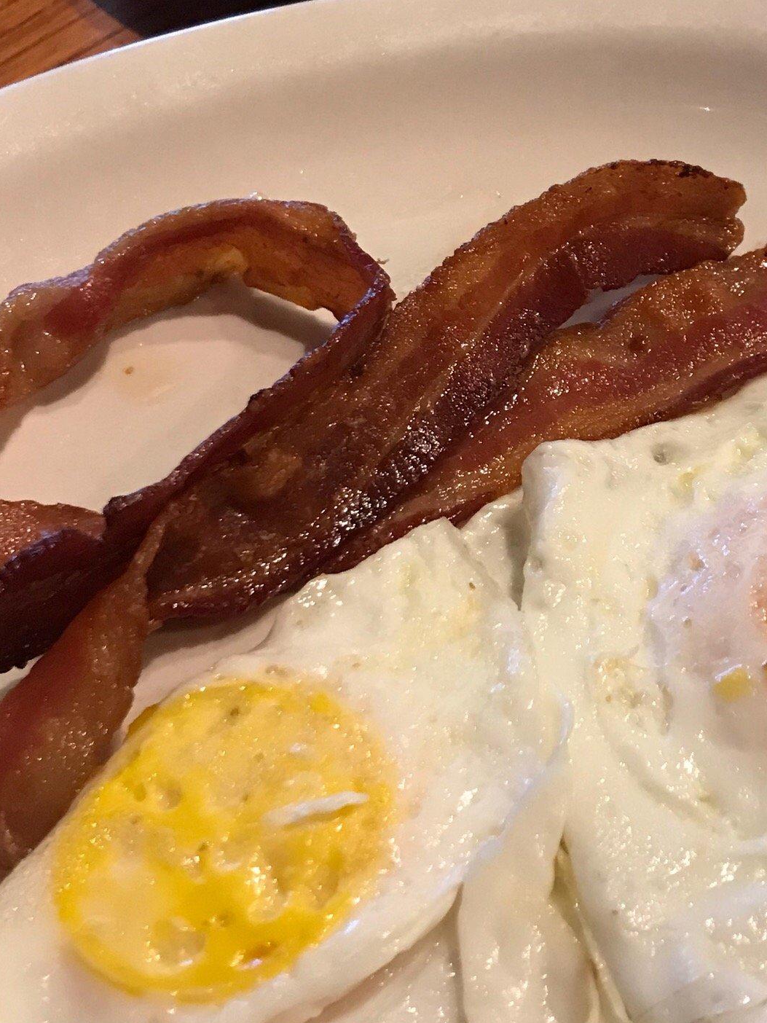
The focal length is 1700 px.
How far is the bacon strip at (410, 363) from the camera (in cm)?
25.3
